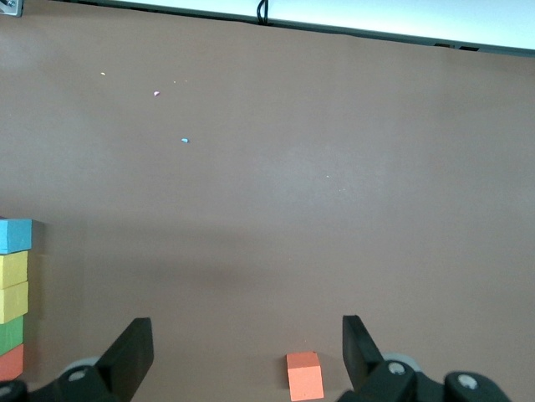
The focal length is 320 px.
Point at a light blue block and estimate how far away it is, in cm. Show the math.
Position in the image: (15, 230)
Edge pixels: (15, 219), (15, 251)
Size in the image = 251 - 219 = 32 px
Actual size ≈ 5.9 cm
Depth = focal length × actual size / size in the image = 320 × 5.9 / 32 = 59.0 cm
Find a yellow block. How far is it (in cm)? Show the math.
Position in the image: (13, 264)
Edge pixels: (13, 253), (13, 285)
Size in the image = 285 - 253 = 32 px
Actual size ≈ 6.1 cm
Depth = focal length × actual size / size in the image = 320 × 6.1 / 32 = 61.0 cm
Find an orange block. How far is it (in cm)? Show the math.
Position in the image: (303, 364)
Edge pixels: (288, 377), (321, 374)
Size in the image = √((321 - 288)² + (377 - 374)²) = 33 px
Actual size ≈ 5.9 cm
Depth = focal length × actual size / size in the image = 320 × 5.9 / 33 = 57.2 cm
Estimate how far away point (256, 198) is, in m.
0.64
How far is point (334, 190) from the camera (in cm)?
63.6
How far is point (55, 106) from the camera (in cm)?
62.8
